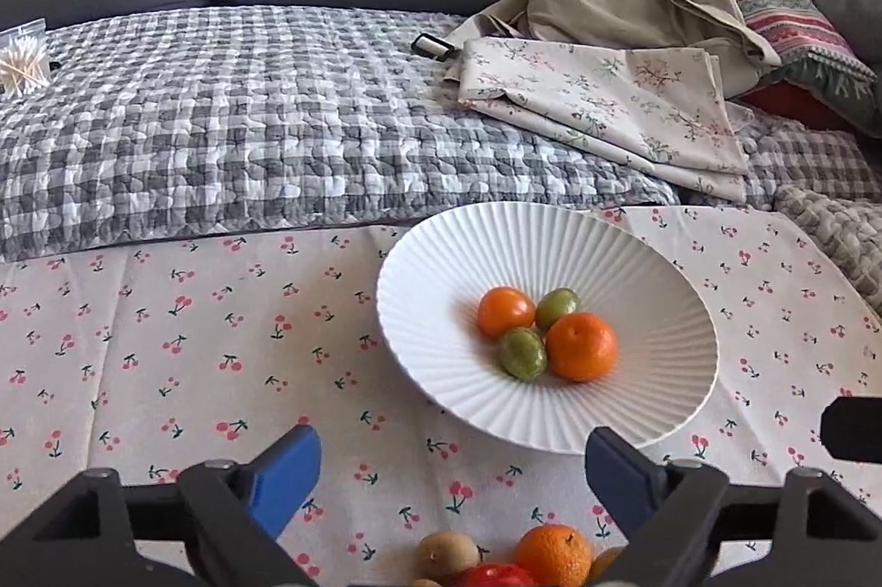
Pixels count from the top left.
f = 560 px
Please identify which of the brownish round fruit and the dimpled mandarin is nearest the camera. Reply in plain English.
For the brownish round fruit versus the dimpled mandarin, closer to the camera is the brownish round fruit.
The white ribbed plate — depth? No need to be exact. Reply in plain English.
The camera is separated from the white ribbed plate by 15 inches.
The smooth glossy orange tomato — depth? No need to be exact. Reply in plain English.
From the viewpoint of this photo, the smooth glossy orange tomato is 13 inches away.
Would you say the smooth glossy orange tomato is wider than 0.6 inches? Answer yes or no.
Yes
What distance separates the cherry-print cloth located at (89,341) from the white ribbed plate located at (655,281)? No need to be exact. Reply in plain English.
From the cherry-print cloth to the white ribbed plate it is 16 inches.
